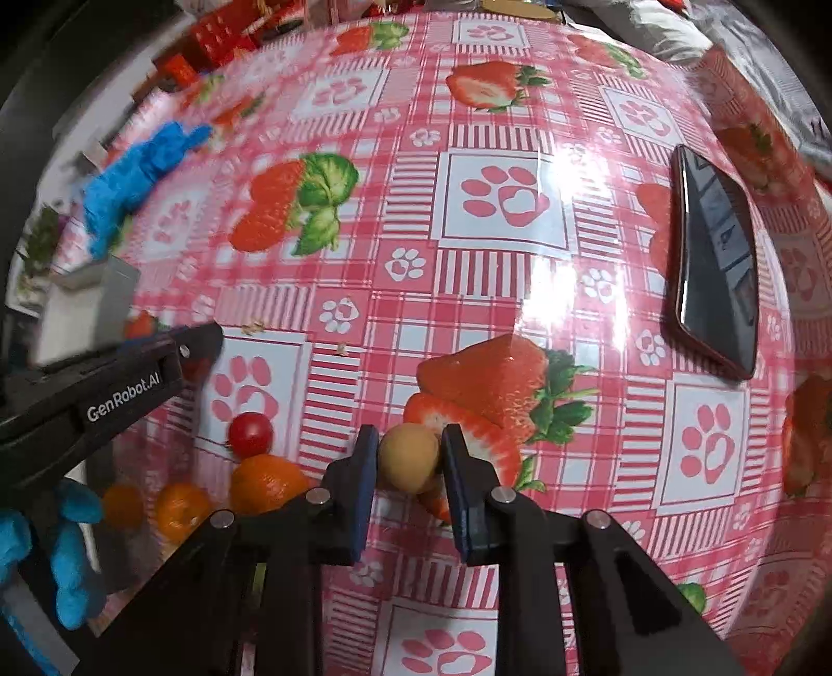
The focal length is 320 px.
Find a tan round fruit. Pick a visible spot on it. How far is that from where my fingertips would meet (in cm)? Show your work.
Where the fingertips would meet: at (411, 443), depth ≈ 12.9 cm
Tan round fruit: at (408, 451), depth ≈ 10.9 cm
Forward = object depth - fingertip depth = 10.9 - 12.9 = -2.0 cm
Right of the fingertips ≈ -0.1 cm
Down from the fingertips ≈ -0.3 cm
Straight-line distance = sqrt(forward^2 + right^2 + down^2) = sqrt((-2.0)^2 + (-0.1)^2 + (-0.3)^2) = 2.0 cm
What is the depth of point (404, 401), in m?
0.141
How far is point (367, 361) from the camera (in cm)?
14.8
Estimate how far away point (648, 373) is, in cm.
12.4
